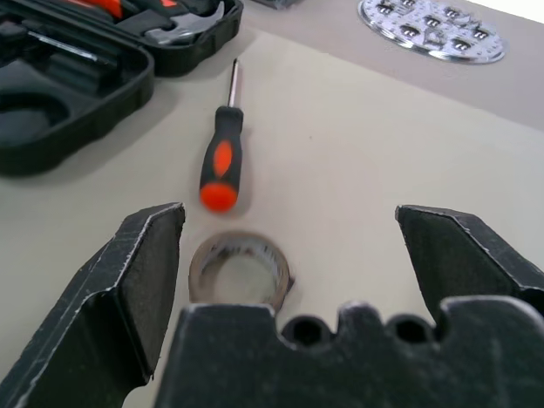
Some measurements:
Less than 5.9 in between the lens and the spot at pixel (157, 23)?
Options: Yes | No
No
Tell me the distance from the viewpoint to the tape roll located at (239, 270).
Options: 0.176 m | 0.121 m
0.176 m
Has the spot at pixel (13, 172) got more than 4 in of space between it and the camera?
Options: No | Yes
Yes
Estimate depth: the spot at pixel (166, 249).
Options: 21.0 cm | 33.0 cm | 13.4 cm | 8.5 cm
8.5 cm
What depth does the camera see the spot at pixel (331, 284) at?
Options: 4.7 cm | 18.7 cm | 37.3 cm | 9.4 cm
18.7 cm
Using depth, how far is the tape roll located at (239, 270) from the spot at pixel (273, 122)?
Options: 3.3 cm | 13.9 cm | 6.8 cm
13.9 cm
